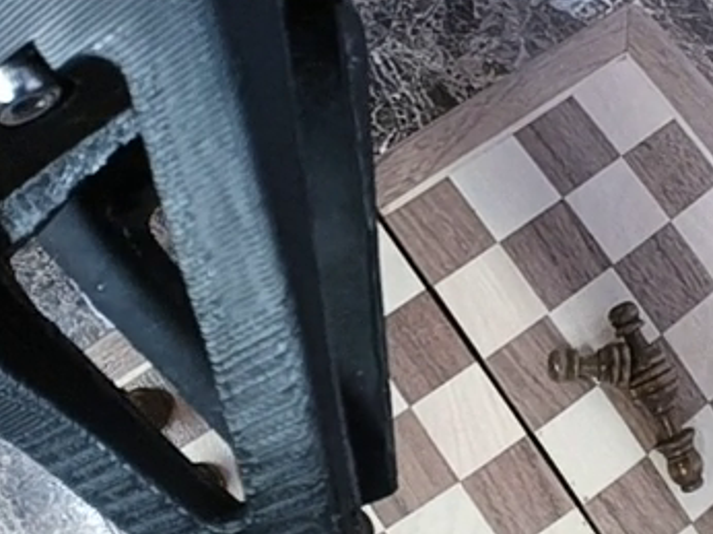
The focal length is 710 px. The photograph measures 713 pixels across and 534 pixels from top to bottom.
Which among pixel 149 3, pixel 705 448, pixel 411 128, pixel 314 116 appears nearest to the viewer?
pixel 149 3

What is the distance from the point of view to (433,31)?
11.73 inches

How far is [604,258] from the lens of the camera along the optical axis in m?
0.243

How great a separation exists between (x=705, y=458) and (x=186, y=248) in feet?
0.736

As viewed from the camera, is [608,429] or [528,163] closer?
[608,429]

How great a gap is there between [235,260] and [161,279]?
55 mm

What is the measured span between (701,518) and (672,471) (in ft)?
0.081

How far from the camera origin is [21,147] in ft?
0.208

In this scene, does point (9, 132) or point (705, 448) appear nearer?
point (9, 132)

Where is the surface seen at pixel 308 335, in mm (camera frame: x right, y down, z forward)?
(-5, 6, 66)

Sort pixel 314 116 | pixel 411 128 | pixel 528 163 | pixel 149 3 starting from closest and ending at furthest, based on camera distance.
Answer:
pixel 149 3 → pixel 314 116 → pixel 528 163 → pixel 411 128

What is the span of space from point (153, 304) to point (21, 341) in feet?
0.120

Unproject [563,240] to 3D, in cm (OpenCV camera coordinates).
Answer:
(7.4, -0.9, 24.6)

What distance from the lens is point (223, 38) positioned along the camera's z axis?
54 millimetres

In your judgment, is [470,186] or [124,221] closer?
[124,221]

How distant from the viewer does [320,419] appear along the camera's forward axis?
0.224 ft

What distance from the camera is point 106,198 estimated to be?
4.36 inches

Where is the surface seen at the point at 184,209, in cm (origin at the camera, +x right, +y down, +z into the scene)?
(-1.5, -0.5, 5.9)

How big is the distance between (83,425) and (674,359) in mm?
216

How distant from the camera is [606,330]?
0.777 feet

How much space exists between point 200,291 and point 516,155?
210 mm

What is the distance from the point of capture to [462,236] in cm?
24.9

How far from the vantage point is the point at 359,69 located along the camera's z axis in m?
0.103
